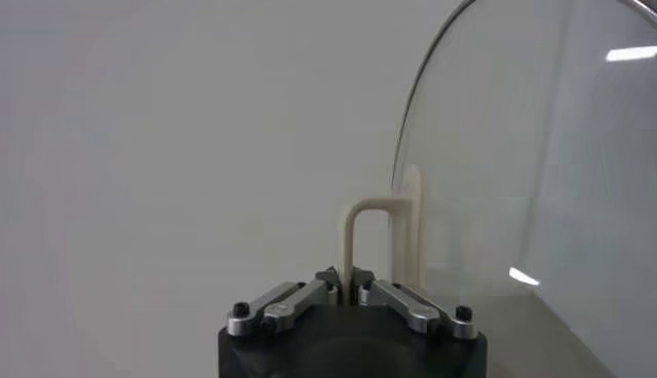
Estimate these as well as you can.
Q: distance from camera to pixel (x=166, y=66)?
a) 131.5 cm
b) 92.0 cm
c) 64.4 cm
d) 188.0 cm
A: c
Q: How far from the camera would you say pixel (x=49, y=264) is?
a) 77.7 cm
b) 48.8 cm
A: a
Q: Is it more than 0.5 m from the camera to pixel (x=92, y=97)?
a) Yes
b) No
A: a
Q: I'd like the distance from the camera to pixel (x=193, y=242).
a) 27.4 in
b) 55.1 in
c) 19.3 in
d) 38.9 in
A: a
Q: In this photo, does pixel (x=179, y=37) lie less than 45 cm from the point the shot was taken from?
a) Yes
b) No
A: b
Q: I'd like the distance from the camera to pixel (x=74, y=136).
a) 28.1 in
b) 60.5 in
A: a
